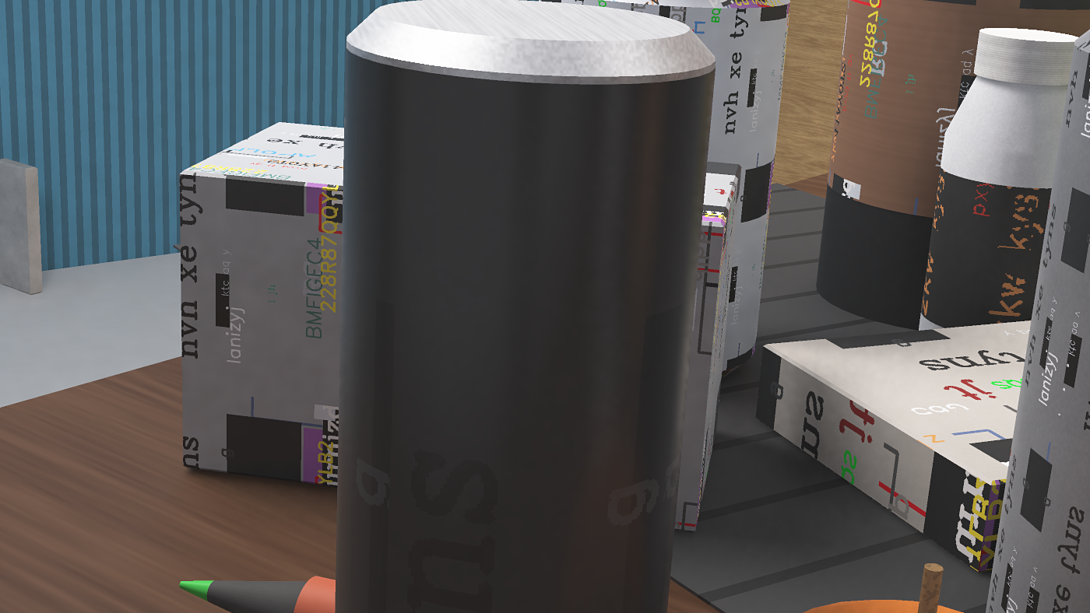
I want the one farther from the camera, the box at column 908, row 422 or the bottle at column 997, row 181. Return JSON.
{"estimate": "bottle"}
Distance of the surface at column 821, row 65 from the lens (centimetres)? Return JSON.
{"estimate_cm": 418.9}
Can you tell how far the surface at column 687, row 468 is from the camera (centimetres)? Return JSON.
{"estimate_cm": 36.9}
